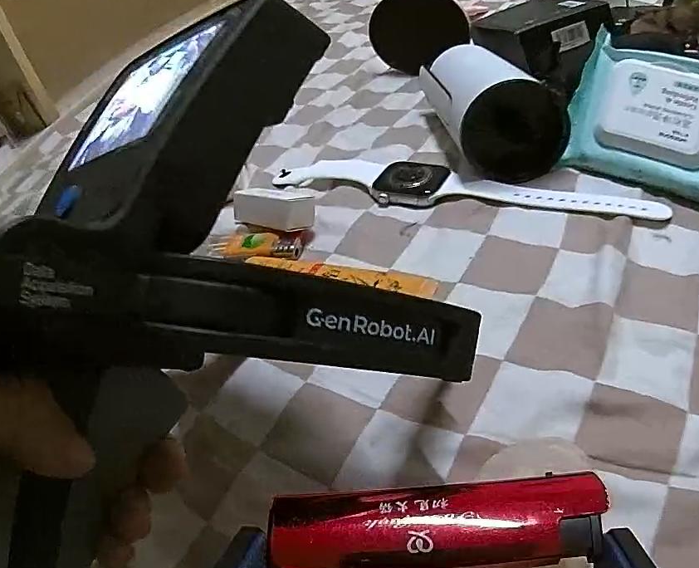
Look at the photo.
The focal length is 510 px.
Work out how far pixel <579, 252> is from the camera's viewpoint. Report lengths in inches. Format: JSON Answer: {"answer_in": 9.3}
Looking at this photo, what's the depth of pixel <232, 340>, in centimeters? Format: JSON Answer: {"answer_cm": 10.4}
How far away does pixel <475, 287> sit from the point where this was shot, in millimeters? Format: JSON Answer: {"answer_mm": 237}
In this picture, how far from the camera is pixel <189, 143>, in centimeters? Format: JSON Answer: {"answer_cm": 10.8}
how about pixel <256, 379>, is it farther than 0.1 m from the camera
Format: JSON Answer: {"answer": true}
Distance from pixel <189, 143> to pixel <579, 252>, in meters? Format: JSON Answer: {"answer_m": 0.196}
